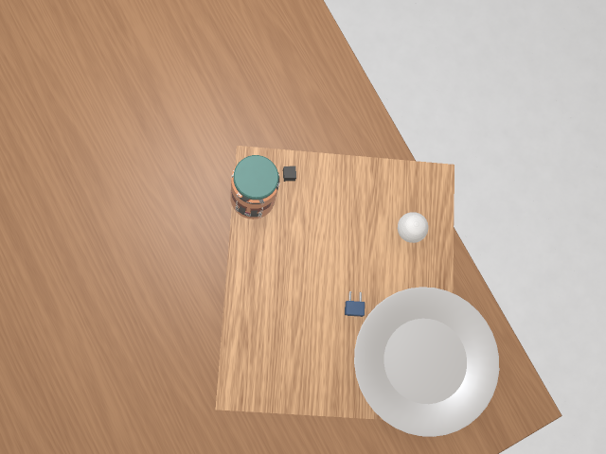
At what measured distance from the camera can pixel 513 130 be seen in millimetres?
2484

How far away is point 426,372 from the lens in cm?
145.4

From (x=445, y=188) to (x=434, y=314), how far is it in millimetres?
244

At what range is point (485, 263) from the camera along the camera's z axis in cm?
237.8

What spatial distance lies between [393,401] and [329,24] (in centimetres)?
73.9

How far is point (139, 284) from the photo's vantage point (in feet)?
4.740

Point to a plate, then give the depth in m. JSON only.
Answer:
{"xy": [426, 361], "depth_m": 1.459}

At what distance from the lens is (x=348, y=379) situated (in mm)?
1441

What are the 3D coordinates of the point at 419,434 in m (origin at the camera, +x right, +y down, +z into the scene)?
(0.205, 0.365, 1.416)

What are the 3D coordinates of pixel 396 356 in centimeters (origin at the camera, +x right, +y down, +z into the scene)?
(16.8, 23.3, 145.5)

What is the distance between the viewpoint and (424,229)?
1.466 meters

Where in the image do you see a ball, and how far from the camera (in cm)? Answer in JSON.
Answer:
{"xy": [413, 227], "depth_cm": 145.9}

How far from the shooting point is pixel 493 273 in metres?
2.374

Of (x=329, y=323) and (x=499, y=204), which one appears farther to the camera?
(x=499, y=204)

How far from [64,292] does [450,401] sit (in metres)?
0.713

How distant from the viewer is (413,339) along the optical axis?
146.5 centimetres

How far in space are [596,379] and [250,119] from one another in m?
1.397

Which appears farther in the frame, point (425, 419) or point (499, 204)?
point (499, 204)
